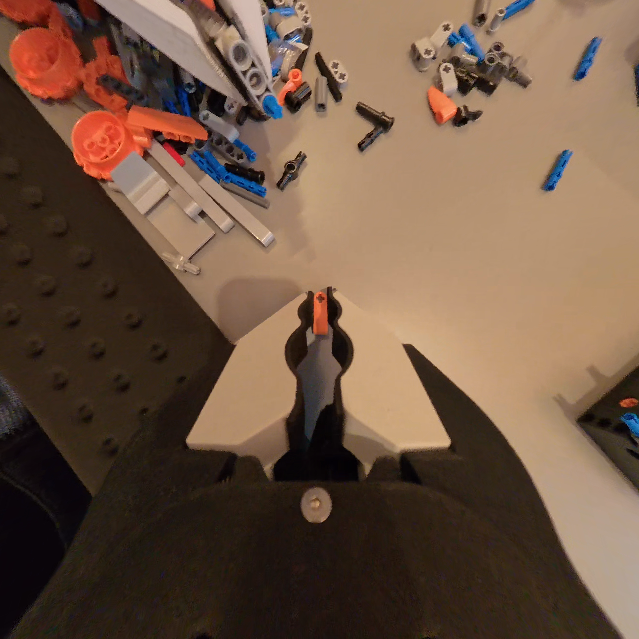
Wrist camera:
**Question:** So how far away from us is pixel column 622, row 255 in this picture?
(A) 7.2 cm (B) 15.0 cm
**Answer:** B

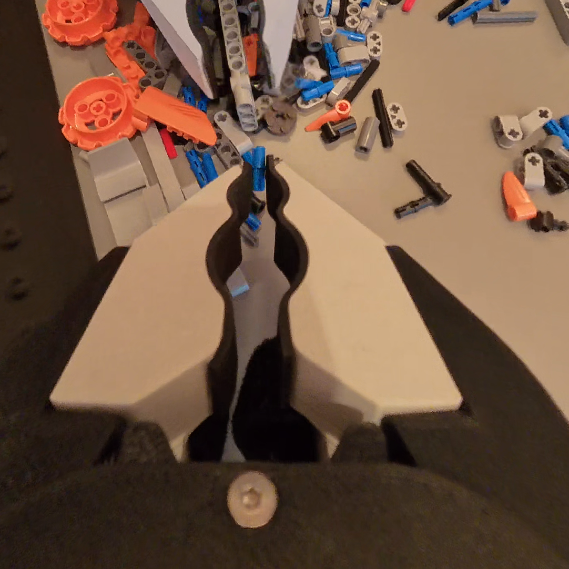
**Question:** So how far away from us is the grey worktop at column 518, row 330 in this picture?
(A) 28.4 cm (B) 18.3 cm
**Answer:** B

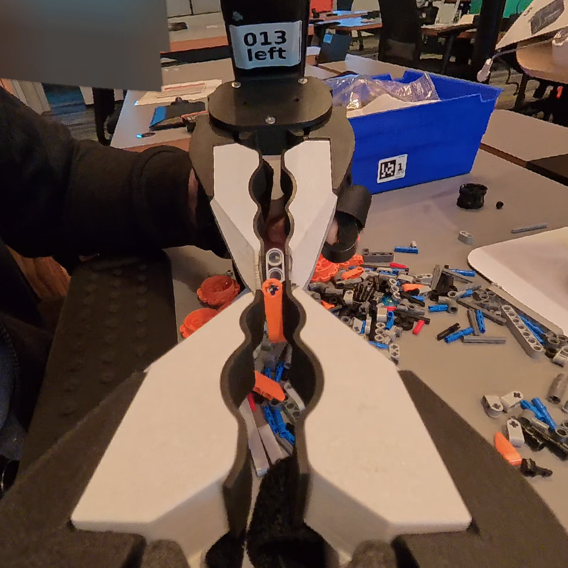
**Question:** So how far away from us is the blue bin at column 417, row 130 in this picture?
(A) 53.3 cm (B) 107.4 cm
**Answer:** A

